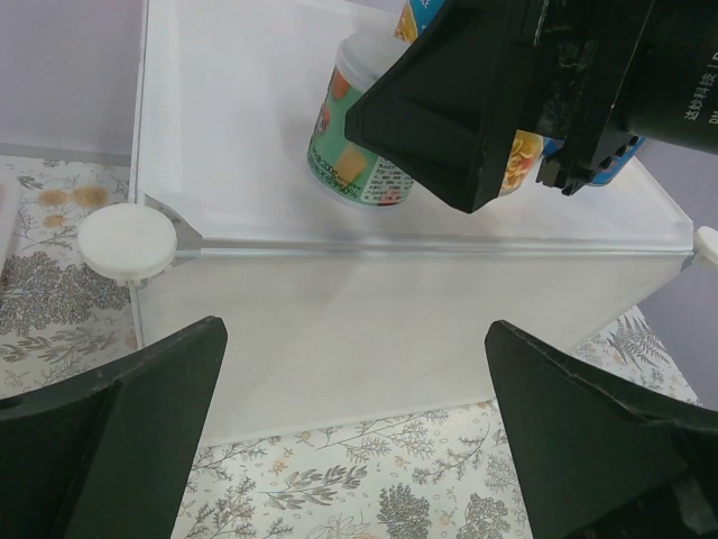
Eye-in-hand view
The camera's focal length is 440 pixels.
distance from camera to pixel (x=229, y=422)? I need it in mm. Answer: 381 mm.
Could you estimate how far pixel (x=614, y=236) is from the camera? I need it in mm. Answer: 306 mm.
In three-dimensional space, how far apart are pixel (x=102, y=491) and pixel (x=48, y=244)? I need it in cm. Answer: 52.8 cm.
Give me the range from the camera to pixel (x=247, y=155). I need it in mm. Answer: 235 mm.
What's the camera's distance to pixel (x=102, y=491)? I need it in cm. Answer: 8.3 cm.
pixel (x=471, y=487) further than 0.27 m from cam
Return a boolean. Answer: True
